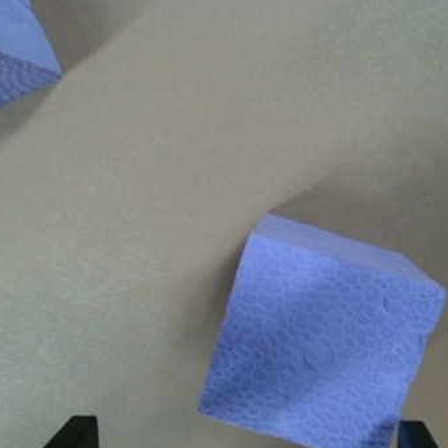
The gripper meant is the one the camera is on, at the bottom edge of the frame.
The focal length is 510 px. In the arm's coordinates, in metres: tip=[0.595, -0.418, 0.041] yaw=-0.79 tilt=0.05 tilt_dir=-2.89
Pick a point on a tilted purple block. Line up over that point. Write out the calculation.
Tilted purple block: pixel (322, 338)
Where the gripper would land: (259, 387)
Offset right in the image: about 0.024 m
Offset up in the image: about 0.040 m
Image right, in the arm's axes = (cos(yaw), sin(yaw)) = (cos(-0.79), sin(-0.79)) = (0.704, -0.710)
Image up, in the arm's axes = (-sin(yaw), cos(yaw)) = (0.710, 0.704)
Move = offset right * image right + offset up * image up = 0.024 * (0.704, -0.710) + 0.040 * (0.710, 0.704) = (0.045, 0.011) m
Target = tip + move = (0.595, -0.418) + (0.045, 0.011) = (0.640, -0.407) m
Length of the move = sqrt(0.045^2 + 0.011^2) = 0.046 m
Lined up before the move (within 0.02 m)? 0.046 >= 0.02, so no
